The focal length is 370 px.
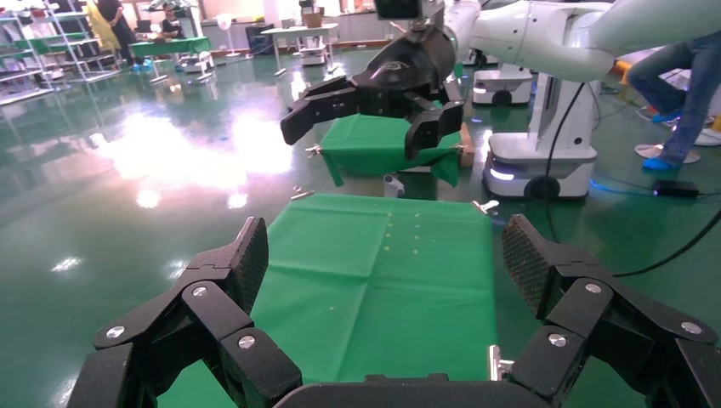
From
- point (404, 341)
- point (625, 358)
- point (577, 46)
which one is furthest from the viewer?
point (404, 341)

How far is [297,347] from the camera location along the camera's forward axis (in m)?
0.68

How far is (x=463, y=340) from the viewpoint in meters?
0.70

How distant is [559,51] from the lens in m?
0.50

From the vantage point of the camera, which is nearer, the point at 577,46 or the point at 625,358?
the point at 625,358

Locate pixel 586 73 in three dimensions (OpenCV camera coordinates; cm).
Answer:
(31.8, -19.1, 51.9)

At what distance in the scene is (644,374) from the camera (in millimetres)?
98

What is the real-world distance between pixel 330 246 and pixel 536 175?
48.38 inches

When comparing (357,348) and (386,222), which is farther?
(386,222)

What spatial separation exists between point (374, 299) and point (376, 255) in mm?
150

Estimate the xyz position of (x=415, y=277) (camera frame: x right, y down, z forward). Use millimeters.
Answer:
(124, 159, 851)

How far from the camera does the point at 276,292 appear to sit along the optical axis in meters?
0.81

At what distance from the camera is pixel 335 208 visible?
110.4 centimetres

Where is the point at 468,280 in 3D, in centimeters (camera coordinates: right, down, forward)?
(24.3, 16.5, 84.2)

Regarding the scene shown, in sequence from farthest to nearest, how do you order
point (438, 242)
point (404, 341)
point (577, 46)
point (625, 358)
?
point (438, 242) → point (404, 341) → point (577, 46) → point (625, 358)

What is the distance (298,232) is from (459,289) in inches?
17.37

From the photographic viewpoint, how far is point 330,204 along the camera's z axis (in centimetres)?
112.8

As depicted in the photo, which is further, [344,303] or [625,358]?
[344,303]

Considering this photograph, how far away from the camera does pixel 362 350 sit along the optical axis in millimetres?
681

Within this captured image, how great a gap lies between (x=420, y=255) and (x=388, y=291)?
0.498 ft

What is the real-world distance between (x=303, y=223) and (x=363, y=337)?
42.2cm

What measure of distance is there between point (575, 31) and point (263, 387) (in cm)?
59.3

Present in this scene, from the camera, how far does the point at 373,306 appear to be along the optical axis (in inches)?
30.46
